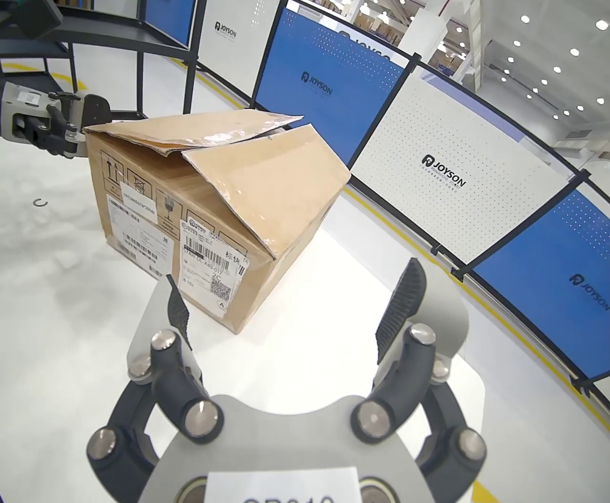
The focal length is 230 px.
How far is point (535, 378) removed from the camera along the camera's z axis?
1576mm

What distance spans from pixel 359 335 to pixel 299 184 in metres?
0.274

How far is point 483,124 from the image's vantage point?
5.588 feet

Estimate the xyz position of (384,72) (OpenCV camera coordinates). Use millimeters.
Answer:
(689, -1547, 1961)

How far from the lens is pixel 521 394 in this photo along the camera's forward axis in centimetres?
139.9

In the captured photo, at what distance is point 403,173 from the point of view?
7.155ft

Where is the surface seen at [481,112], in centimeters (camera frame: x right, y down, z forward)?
(133.8, -104.7, 169.0)

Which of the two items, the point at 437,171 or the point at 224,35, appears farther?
the point at 224,35

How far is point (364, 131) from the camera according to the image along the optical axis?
2.238m

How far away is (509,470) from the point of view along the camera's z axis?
39.37 inches

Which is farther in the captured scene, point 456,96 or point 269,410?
point 456,96

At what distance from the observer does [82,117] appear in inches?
11.02

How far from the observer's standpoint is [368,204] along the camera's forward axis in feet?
7.422

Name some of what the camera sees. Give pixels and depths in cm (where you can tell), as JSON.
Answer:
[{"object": "box", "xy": [213, 201], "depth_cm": 22.0}, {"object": "small dark ring", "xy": [42, 202]}]

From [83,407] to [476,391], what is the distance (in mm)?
599

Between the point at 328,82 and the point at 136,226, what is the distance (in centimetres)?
259.6

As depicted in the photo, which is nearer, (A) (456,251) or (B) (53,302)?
(B) (53,302)

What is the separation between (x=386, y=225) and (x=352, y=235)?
544mm
